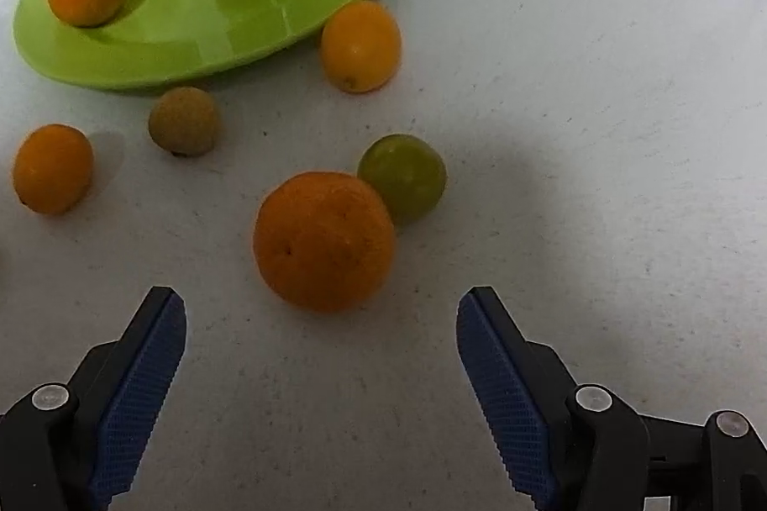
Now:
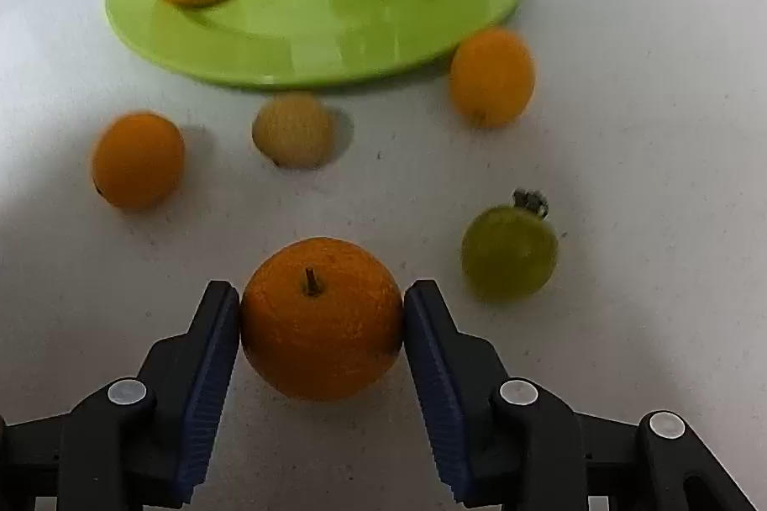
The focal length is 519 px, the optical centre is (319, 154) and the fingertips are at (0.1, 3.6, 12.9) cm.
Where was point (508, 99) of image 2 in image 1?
[377, 65]
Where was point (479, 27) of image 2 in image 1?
[347, 2]
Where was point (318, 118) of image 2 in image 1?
[203, 105]
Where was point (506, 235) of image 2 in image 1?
[390, 165]
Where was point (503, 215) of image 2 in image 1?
[387, 145]
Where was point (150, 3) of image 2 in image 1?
[53, 28]
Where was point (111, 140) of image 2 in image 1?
[26, 155]
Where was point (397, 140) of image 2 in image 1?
[281, 117]
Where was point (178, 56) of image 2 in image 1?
[83, 72]
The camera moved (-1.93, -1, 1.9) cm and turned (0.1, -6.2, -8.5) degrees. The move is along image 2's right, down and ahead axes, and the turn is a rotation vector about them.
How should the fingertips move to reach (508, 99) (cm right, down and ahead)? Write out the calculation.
Same point in image 1: (377, 65)
Lens distortion: too large to triangulate
Depth by eye ≈ 17.2 cm
Right of the camera ≈ 6.6 cm
Down from the camera ≈ -1.9 cm
From the fingertips = (right, down, depth) - fingertips = (6.6, -1.9, 17.2) - (0.1, 3.6, 12.9) = (6.5, -5.5, 4.3) cm
Would the fingertips close on that exact spot? no
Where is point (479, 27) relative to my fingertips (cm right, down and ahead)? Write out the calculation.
Same point in image 1: (347, 2)
Lens distortion: too large to triangulate
Depth by eye ≈ 19.6 cm
Right of the camera ≈ 6.4 cm
Down from the camera ≈ -5.1 cm
From the fingertips = (right, down, depth) - fingertips = (6.4, -5.1, 19.6) - (0.1, 3.6, 12.9) = (6.3, -8.7, 6.7) cm
Would the fingertips close on that exact spot? no
